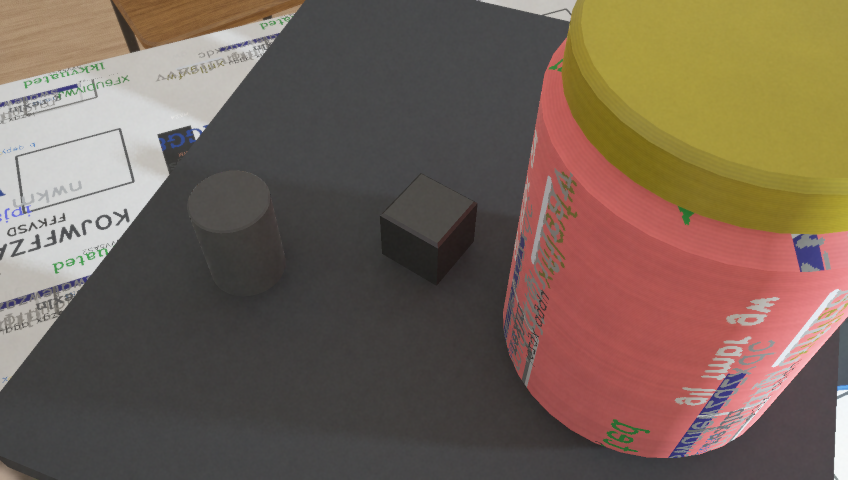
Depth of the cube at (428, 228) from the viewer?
~0.241 meters

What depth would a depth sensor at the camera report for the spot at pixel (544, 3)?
~1.082 meters

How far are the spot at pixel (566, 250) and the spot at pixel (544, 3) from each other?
~0.985 meters

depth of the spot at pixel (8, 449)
~0.219 meters

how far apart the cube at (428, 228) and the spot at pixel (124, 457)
~0.113 meters

